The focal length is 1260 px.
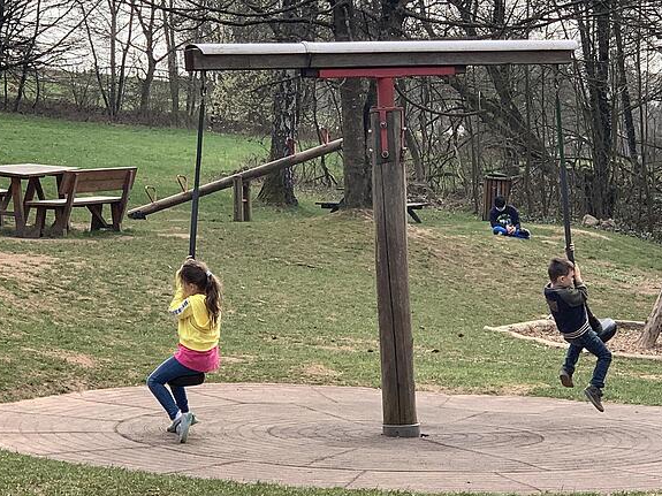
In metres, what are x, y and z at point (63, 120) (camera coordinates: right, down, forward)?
(-9.43, -4.51, 44.74)

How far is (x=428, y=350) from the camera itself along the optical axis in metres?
14.3

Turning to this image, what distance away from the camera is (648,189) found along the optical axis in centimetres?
3065

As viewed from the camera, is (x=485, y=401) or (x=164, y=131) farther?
(x=164, y=131)

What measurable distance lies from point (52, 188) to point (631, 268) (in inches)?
497

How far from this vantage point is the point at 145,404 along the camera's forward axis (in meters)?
9.89

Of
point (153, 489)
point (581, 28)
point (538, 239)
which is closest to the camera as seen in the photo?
point (153, 489)

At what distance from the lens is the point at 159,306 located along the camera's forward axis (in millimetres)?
15086

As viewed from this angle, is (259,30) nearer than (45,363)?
No

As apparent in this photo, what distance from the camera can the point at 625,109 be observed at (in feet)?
103

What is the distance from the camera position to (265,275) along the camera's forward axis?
712 inches

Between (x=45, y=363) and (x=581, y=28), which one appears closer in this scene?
(x=45, y=363)

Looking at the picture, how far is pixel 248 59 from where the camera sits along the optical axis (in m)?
8.49

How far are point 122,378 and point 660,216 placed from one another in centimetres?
2198

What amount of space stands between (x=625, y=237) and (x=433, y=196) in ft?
22.2

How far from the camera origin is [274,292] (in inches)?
666

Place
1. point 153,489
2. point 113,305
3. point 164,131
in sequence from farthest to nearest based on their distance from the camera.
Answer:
1. point 164,131
2. point 113,305
3. point 153,489

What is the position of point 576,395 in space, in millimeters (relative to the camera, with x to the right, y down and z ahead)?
(2217, 1332, 11369)

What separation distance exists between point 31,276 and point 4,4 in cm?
3073

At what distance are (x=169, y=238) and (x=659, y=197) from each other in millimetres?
15594

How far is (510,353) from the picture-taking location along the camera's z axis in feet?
47.0

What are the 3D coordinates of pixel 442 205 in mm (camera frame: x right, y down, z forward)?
(2957, -1128, 33359)

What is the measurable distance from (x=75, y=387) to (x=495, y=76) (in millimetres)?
22400
